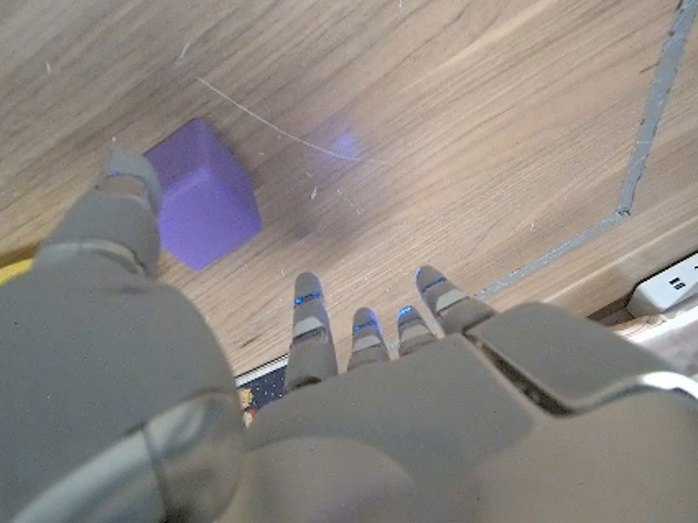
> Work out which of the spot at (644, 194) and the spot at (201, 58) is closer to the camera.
The spot at (201, 58)
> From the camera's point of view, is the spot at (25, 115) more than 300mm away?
No
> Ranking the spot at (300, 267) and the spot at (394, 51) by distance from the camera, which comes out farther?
The spot at (300, 267)
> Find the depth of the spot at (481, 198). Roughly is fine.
283mm
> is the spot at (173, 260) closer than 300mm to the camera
Yes
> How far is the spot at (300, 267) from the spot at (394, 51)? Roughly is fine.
139mm
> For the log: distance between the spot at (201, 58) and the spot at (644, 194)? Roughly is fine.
404mm
